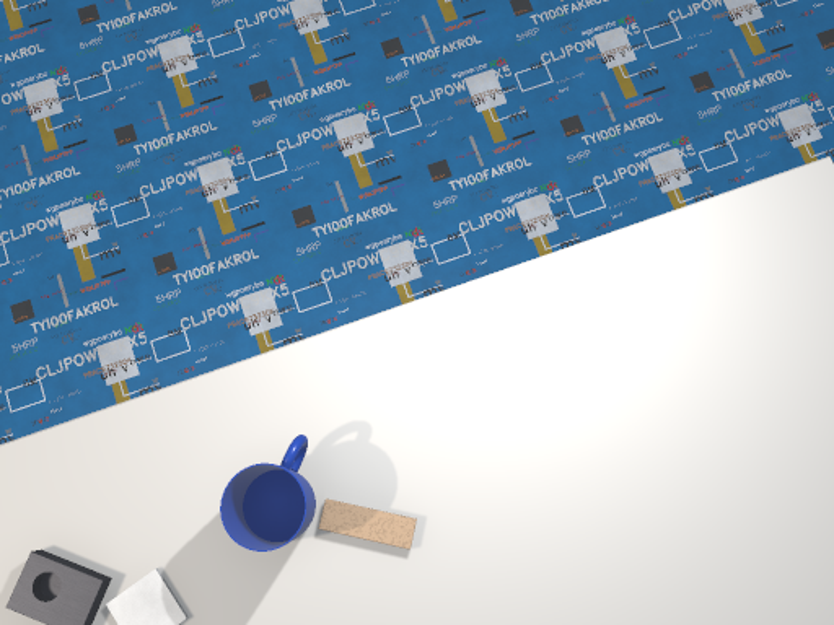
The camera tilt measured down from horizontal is 78°.
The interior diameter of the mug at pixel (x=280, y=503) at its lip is 7.2 cm.
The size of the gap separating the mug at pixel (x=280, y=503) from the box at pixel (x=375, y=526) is 0.8 cm.
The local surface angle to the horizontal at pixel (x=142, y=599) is 0°.
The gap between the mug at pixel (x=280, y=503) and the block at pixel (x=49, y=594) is 13.4 cm.
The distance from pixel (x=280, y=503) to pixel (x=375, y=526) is 9.3 cm.
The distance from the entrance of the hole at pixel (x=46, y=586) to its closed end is 1.7 cm.
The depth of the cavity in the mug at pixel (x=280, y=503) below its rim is 7.9 cm.
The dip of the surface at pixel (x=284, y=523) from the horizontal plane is 0°.
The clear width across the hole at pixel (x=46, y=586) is 2.7 cm.
